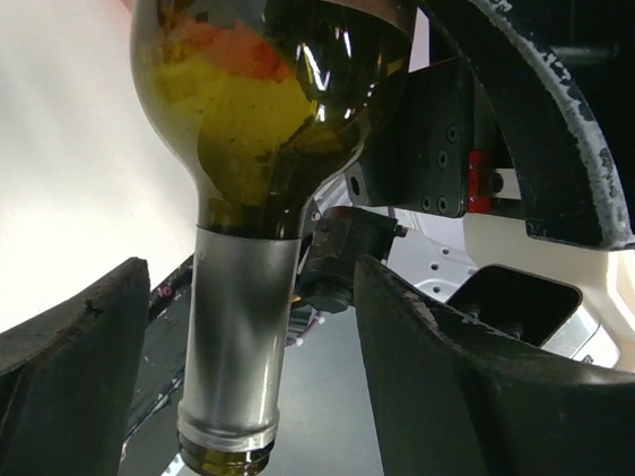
axial distance tip to the bottle located at (270,67) (centimetres) = 1.3
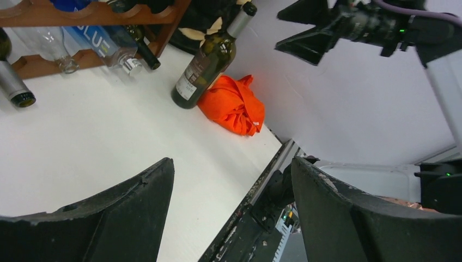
axial distance tip to the rack located at (34,13) (centimetres) = 25.8
